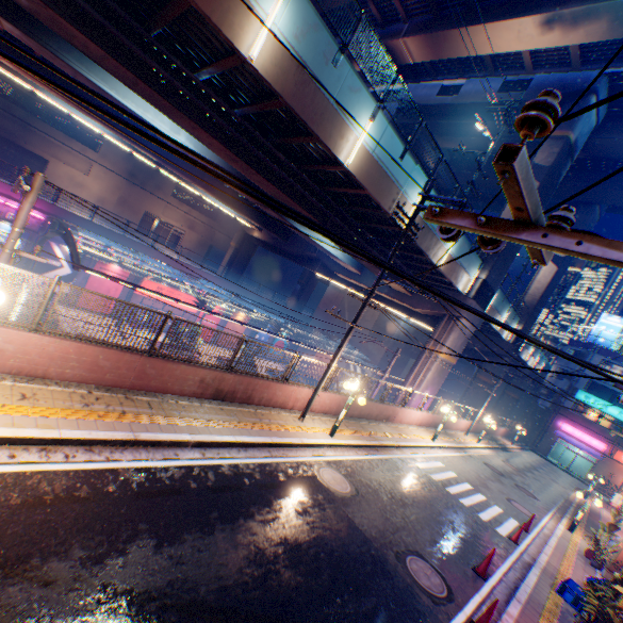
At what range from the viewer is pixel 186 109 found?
1227cm

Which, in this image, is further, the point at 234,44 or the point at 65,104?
the point at 65,104

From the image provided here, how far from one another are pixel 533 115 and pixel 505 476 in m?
26.9

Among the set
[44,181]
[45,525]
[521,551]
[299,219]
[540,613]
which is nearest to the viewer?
[299,219]

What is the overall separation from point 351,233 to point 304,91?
9057 millimetres

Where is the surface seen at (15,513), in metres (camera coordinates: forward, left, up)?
(4.64, 4.16, -2.85)

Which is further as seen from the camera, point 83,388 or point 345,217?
point 345,217

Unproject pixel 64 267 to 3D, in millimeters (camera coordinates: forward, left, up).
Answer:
(26142, 19135, 3357)

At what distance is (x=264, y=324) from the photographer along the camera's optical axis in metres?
38.6

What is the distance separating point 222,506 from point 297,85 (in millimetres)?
11898

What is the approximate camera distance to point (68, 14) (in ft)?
31.5

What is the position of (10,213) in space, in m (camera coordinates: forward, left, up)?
(22.86, 20.38, 6.60)

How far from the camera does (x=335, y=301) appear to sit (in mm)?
44520

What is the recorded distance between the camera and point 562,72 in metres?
22.8

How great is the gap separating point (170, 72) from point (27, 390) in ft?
35.4

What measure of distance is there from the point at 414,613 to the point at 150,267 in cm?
3046

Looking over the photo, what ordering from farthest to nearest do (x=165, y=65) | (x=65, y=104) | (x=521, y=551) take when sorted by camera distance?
(x=65, y=104) → (x=521, y=551) → (x=165, y=65)

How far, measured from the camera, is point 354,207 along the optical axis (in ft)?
57.1

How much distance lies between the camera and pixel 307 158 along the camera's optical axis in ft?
48.8

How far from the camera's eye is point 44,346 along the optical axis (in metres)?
7.10

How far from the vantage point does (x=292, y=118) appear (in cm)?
1257

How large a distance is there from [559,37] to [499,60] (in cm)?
569
